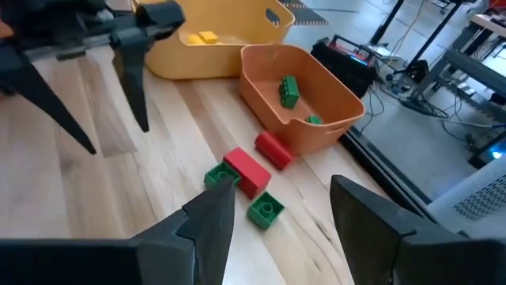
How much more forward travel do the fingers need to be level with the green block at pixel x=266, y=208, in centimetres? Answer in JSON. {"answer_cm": 16.7}
